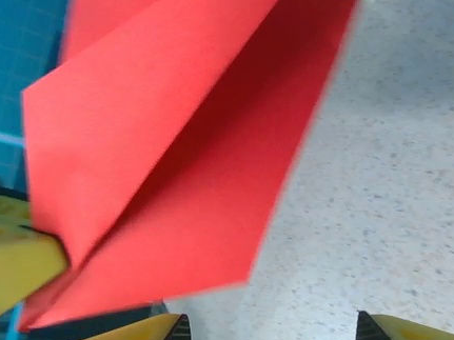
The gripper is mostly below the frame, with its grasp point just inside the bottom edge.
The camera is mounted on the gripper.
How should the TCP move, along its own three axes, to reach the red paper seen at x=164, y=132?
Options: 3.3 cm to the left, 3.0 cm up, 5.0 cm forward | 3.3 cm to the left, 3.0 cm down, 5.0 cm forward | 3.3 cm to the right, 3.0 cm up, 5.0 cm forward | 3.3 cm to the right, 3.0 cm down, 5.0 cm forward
3.3 cm to the left, 3.0 cm up, 5.0 cm forward

